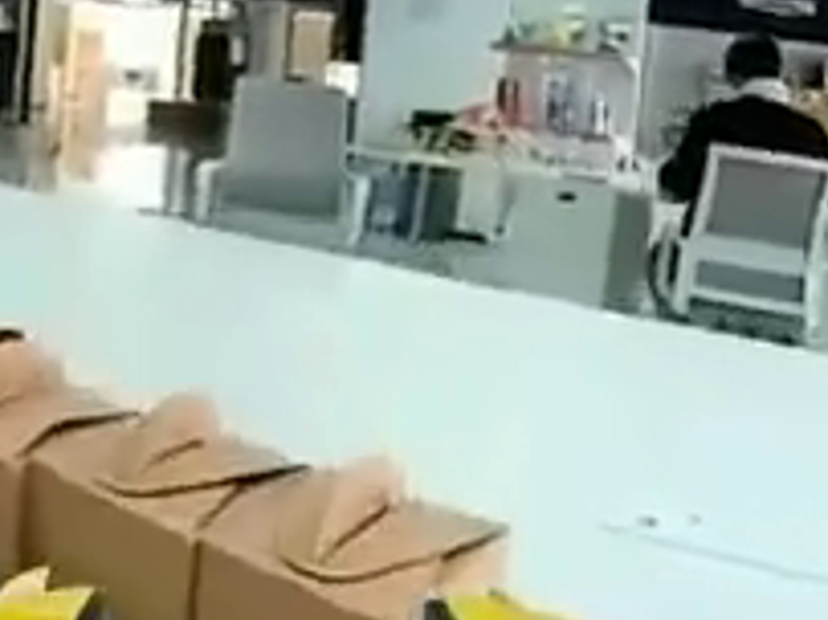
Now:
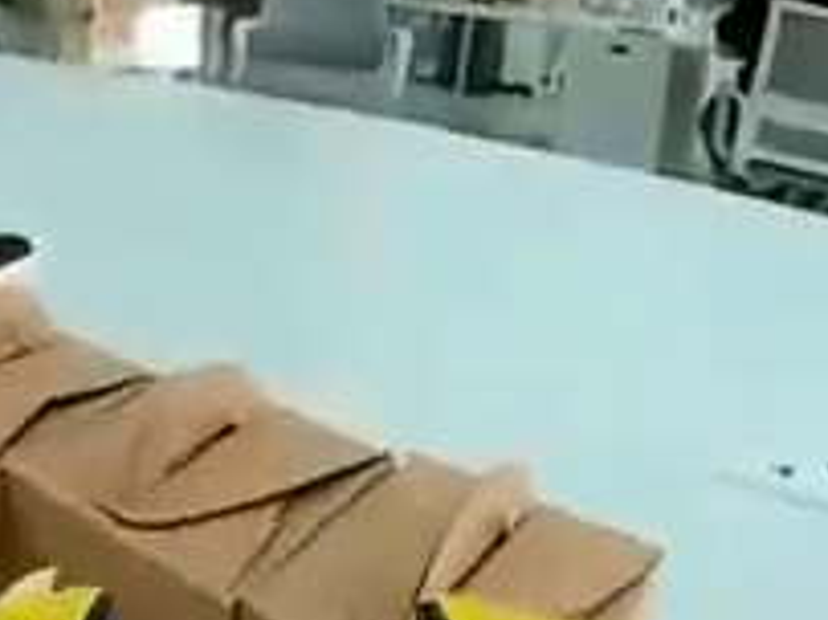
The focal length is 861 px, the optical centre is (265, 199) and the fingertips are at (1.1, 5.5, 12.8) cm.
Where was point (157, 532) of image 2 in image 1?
[142, 498]
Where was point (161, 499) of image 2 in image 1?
[146, 478]
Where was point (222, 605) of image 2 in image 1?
[187, 542]
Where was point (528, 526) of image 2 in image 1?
[409, 508]
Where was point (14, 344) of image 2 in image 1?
[37, 384]
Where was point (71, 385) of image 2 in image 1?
[79, 413]
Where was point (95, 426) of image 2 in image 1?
[96, 440]
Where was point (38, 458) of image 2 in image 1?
[55, 454]
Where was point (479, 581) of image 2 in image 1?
[368, 532]
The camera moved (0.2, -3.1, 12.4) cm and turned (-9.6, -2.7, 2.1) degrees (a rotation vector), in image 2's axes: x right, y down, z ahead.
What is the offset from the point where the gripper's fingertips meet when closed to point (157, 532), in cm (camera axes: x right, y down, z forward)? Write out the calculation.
Match in image 1: (142, 498)
Lens distortion: noticeable, but triangulation still works here
Without the rotation = (142, 498) rotated by (9.6, 2.7, -2.1) degrees = (195, 346)
Shift in y = 346 - 532 = -186 px
Pixels from centre = 346 - 199 = 147 px
Depth = (focal length * move down - pixels from centre * move ahead) / shift = (861 * (-3.1) - 147 * 12.4) / (-186) = (-2669.1 - 1822.8) / (-186) = -4491.9 / (-186) = 24.1 cm
Right of the camera ~ -3.2 cm
Down from the camera ~ 9.9 cm
From the fingertips = (right, down, depth) - fingertips = (-3.2, 9.9, 24.1) - (1.1, 5.5, 12.8) = (-4.3, 4.4, 11.3) cm
If I closed now, would that point be between the fingertips? no
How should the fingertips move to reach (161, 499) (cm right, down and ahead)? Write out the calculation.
Match in image 1: (146, 478)
Lens distortion: small
Without the rotation = (146, 478) rotated by (9.6, 2.7, -2.1) degrees = (198, 328)
Shift in y = 328 - 499 = -171 px
Pixels from centre = 328 - 199 = 129 px
Depth = (focal length * move down - pixels from centre * move ahead) / shift = (861 * (-3.1) - 129 * 12.4) / (-171) = (-2669.1 - 1599.6) / (-171) = -4268.7 / (-171) = 25.0 cm
Right of the camera ~ -3.2 cm
Down from the camera ~ 9.2 cm
From the fingertips = (right, down, depth) - fingertips = (-3.2, 9.2, 25.0) - (1.1, 5.5, 12.8) = (-4.3, 3.7, 12.2) cm
If I closed now, would that point be between the fingertips? no
